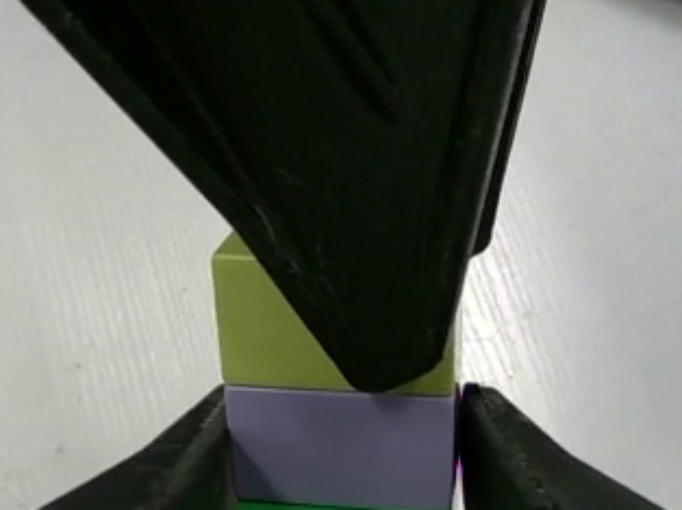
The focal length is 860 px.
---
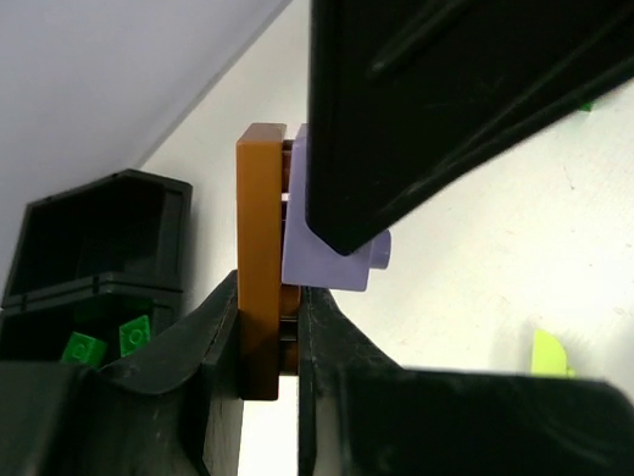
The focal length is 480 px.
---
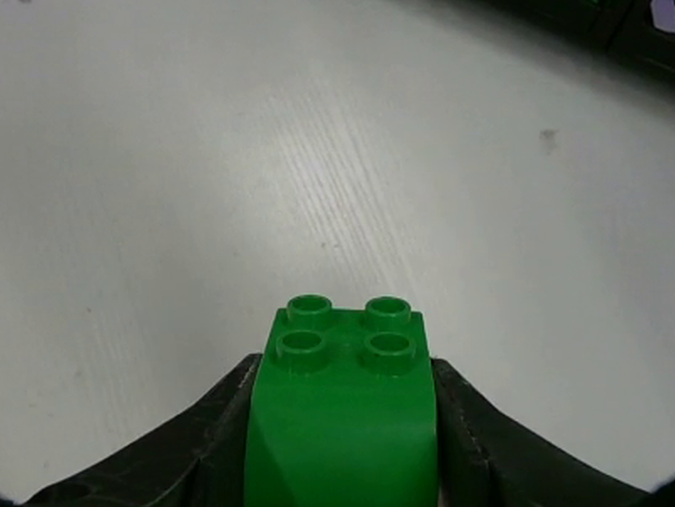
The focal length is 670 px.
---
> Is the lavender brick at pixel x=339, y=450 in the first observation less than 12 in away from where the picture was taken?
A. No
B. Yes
B.
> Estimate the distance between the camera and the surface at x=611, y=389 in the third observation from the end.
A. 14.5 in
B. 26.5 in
A.
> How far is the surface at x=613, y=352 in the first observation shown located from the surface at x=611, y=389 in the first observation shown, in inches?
0.7 in
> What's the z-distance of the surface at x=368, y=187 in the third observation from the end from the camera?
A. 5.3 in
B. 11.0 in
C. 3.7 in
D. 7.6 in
C.
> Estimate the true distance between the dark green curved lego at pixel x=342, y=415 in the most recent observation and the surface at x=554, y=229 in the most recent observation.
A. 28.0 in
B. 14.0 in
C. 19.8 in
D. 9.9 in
B.
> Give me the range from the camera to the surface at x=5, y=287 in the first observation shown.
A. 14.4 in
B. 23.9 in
A.
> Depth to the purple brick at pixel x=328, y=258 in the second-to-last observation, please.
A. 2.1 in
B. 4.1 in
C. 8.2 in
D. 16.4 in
B.
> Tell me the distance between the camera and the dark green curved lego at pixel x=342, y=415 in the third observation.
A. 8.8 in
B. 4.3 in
B.
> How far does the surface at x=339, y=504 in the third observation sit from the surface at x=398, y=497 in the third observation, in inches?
0.4 in
